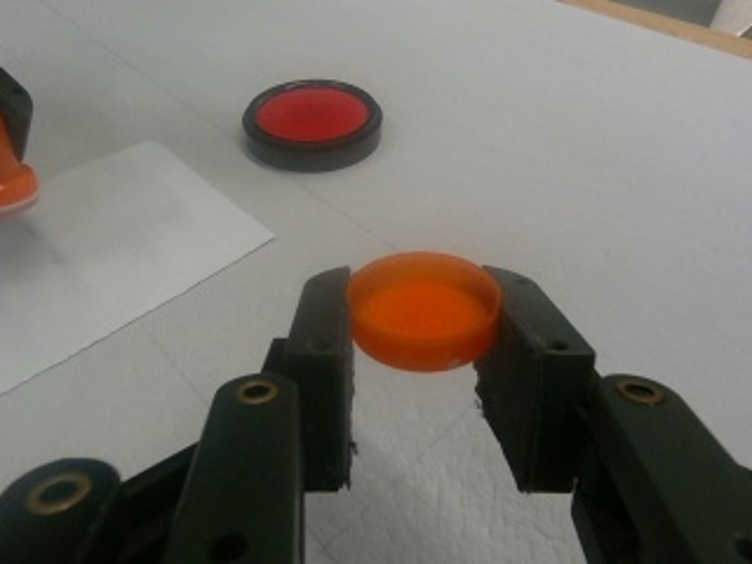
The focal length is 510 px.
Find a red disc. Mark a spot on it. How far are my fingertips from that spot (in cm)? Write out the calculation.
Where the fingertips would meet: at (410, 311), depth ≈ 11.2 cm
Red disc: at (311, 113), depth ≈ 25.4 cm
Ahead = object depth - fingertip depth = 25.4 - 11.2 = 14.2 cm
Right of the fingertips ≈ -3.8 cm
Down from the fingertips ≈ -9.0 cm
Straight-line distance = sqrt(ahead^2 + right^2 + down^2) = sqrt(14.2^2 + (-3.8)^2 + (-9.0)^2) = 17.2 cm
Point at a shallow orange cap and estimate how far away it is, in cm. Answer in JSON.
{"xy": [424, 327], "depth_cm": 7.5}
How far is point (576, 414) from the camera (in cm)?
7.1
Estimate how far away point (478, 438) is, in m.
0.15
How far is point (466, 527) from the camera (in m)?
0.13
